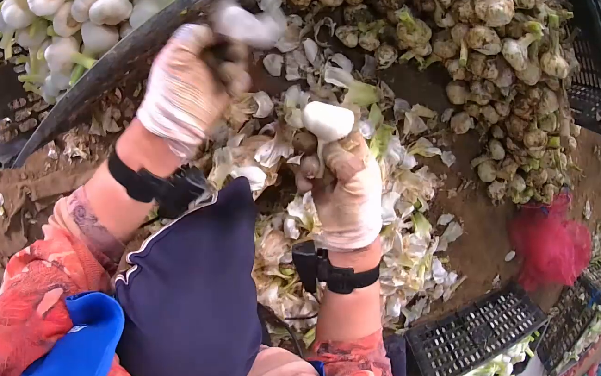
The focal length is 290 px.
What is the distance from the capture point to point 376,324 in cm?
33.3

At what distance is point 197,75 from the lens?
23.4cm

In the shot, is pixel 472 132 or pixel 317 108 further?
pixel 472 132

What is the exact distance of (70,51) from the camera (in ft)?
0.85

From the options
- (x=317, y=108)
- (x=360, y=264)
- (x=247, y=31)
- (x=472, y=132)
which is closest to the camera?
(x=247, y=31)

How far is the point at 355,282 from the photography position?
1.070ft

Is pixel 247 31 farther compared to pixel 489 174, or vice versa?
pixel 489 174

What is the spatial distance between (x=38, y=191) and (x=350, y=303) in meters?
0.79

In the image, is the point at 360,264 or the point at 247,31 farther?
the point at 360,264

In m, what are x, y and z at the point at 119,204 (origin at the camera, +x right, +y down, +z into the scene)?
(-0.188, 0.017, 0.253)

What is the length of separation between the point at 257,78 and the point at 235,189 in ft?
0.70

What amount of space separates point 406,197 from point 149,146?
1.643 ft

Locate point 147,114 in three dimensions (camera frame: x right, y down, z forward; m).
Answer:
(-0.144, -0.072, 0.236)

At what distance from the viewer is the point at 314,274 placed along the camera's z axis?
1.199 ft

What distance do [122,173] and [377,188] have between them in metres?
0.27

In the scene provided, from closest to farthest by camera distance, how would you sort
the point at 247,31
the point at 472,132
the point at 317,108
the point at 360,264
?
the point at 247,31
the point at 317,108
the point at 360,264
the point at 472,132

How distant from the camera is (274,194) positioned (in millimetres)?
591

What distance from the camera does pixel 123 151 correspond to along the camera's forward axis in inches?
9.52

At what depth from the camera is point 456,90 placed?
480 mm

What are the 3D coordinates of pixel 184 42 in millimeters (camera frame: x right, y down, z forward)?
(-100, -130, 214)

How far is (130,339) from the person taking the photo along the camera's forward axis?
154 mm

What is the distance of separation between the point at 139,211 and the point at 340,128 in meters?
0.24

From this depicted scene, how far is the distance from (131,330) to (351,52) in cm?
54.2
